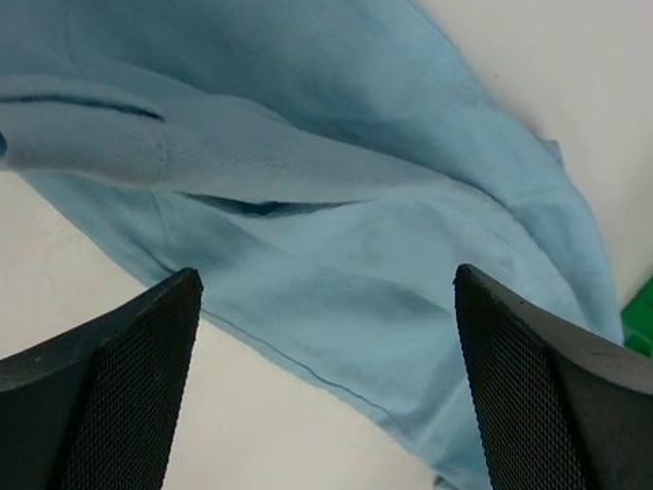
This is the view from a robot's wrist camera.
Find the cloth. Give the pixel, then the depth in centimetres. If it isn't there, say "null".
<293, 154>, 20.9 cm
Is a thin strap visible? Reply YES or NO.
NO.
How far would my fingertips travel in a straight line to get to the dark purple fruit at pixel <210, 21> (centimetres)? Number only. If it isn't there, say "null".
null
